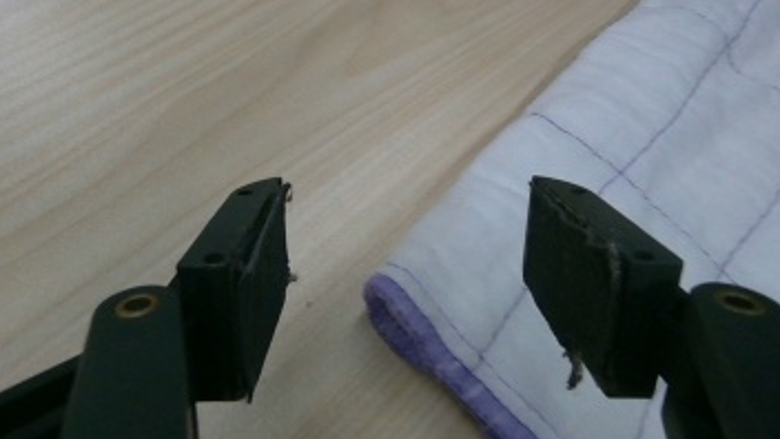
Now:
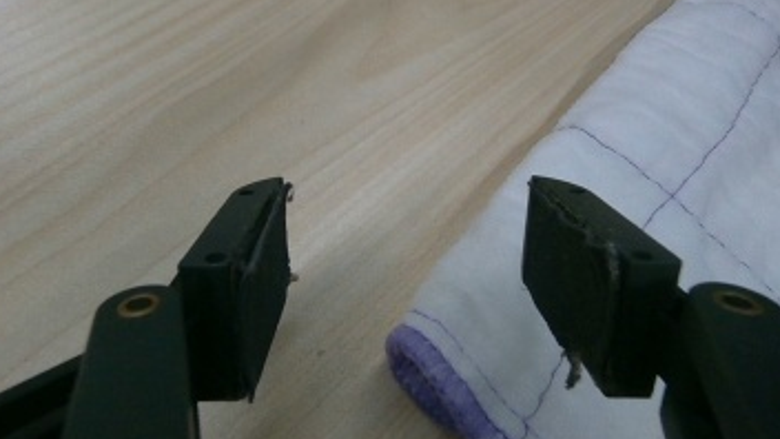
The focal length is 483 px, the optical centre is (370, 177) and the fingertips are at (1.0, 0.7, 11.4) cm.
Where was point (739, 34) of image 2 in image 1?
[688, 34]
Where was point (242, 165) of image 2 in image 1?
[243, 147]
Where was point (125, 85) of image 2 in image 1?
[142, 80]
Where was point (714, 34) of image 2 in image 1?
[666, 34]
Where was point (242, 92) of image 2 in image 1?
[244, 85]
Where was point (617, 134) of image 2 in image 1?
[574, 120]
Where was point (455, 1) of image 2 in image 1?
[435, 7]
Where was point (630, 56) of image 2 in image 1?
[590, 54]
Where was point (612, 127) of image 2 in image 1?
[570, 114]
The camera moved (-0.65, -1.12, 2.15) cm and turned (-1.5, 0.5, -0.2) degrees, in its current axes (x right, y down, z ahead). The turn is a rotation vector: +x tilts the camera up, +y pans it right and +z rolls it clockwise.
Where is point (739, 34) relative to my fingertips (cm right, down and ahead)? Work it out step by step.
Match in image 1: (688, 34)
Lens distortion: small
Without the rotation = (688, 34) rotated by (1.5, -0.5, 0.2) degrees = (685, 22)
Shift in x = 685 - 739 = -54 px
Pixels from centre = 685 - 370 = 315 px
Depth = (focal length * move right - pixels from centre * move ahead) / shift = (483 * (-0.65) - 315 * 2.15) / (-54) = (-313.95 - 677.25) / (-54) = -991.2 / (-54) = 18.4 cm
Right of the camera: about 14.2 cm
Down from the camera: about -5.5 cm
Offset = (right, down, depth) - fingertips = (14.2, -5.5, 18.4) - (1.0, 0.7, 11.4) = (13.2, -6.2, 7.0) cm
Would closing now pinch that exact spot? no
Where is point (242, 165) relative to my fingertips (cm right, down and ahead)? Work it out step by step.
Match in image 1: (243, 147)
Lens distortion: small
Without the rotation = (243, 147) rotated by (1.5, -0.5, 0.2) degrees = (238, 134)
Shift in y = 134 - 165 = -31 px
Pixels from centre = 134 - 177 = -43 px
Depth = (focal length * move down - pixels from centre * move ahead) / shift = (483 * (-1.12) - (-43) * 2.15) / (-31) = (-540.96 - (-92.45)) / (-31) = -448.51 / (-31) = 14.5 cm
Right of the camera = (x - centre x) * depth / focal length = (242 - 370) * 14.5 / 483 = -3.8 cm
Down from the camera = (y - centre y) * depth / focal length = (165 - 177) * 14.5 / 483 = -0.4 cm
Offset = (right, down, depth) - fingertips = (-3.8, -0.4, 14.5) - (1.0, 0.7, 11.4) = (-4.8, -1.1, 3.1) cm
Would closing now pinch that exact spot? no
